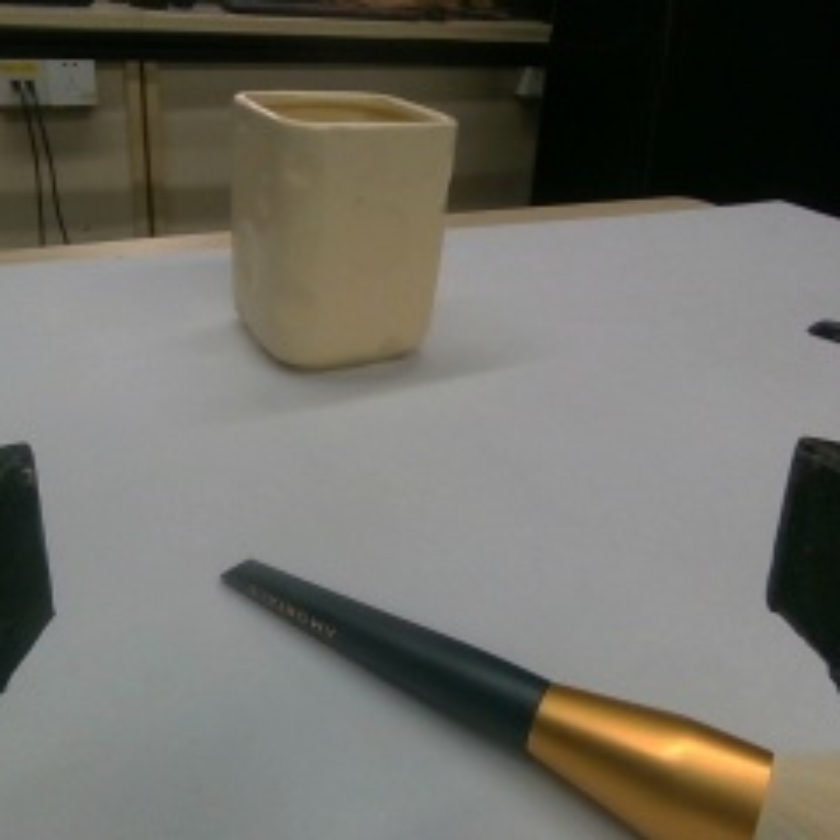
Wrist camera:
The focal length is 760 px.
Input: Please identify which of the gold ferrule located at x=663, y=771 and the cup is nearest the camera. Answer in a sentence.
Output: It's the gold ferrule.
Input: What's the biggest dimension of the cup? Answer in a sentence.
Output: My estimate is 133 millimeters.
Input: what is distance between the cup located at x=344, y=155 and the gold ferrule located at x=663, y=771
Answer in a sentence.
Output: I get 233 millimeters.
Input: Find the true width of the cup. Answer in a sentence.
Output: It measures about 95 millimeters.
